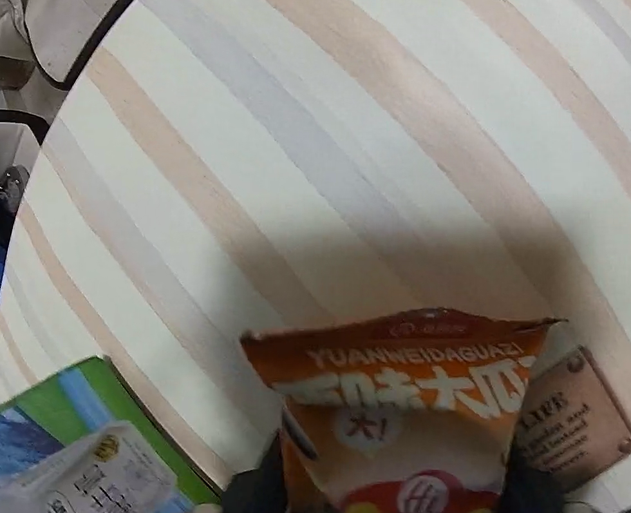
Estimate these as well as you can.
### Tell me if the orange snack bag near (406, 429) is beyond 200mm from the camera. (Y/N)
N.

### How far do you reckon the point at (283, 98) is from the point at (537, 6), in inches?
2.7in.

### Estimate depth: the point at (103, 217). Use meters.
0.121m.

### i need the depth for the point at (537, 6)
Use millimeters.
73mm.

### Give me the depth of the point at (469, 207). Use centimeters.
8.6cm.

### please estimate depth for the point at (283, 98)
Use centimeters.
9.7cm.

